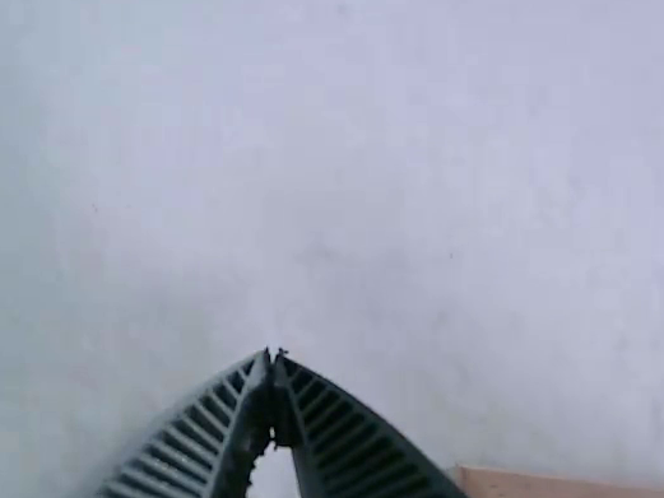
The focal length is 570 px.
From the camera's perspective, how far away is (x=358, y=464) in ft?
0.307

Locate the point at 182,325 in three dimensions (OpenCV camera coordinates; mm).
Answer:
(-41, 21, 155)

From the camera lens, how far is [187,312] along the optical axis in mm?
156

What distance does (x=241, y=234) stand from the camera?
6.40 inches

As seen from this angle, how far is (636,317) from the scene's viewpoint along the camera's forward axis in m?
0.166

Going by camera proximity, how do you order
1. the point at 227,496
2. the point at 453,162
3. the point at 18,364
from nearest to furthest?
the point at 227,496 < the point at 18,364 < the point at 453,162

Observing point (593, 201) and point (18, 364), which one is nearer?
point (18, 364)

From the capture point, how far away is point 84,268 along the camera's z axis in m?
0.157

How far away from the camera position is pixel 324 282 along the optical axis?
6.34 inches

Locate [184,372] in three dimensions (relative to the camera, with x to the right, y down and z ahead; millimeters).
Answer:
(-40, 33, 152)

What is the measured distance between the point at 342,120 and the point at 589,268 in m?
0.083

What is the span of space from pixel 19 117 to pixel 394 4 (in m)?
0.119

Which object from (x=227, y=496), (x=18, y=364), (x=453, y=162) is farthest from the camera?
(x=453, y=162)

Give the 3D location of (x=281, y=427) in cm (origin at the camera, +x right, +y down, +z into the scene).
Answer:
(-1.0, 3.6, 11.5)

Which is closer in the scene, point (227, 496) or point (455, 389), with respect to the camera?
point (227, 496)

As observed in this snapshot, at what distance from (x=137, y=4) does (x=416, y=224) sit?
109 millimetres

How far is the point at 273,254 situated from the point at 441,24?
0.297 feet

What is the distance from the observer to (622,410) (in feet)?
0.522

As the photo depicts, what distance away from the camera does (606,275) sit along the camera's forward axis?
16.8cm

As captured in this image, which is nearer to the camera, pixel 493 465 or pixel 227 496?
pixel 227 496

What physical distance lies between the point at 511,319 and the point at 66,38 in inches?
6.09

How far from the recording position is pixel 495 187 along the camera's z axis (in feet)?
0.566

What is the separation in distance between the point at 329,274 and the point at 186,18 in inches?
3.59
